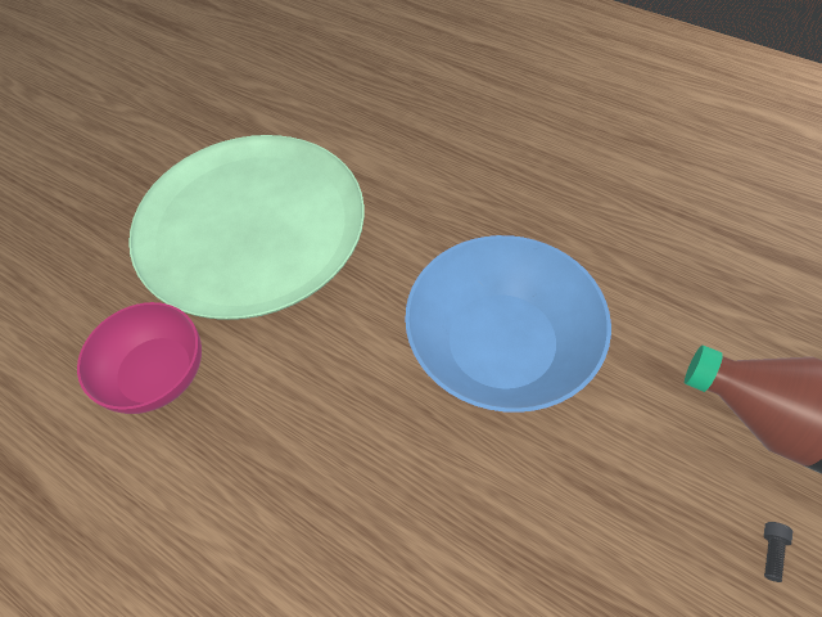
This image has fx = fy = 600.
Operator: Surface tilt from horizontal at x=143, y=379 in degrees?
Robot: 0
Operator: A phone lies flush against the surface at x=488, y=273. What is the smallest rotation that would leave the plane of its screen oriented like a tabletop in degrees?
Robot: 47
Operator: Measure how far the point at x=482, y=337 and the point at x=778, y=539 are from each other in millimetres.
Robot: 235
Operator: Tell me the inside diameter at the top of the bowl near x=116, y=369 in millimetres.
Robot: 85
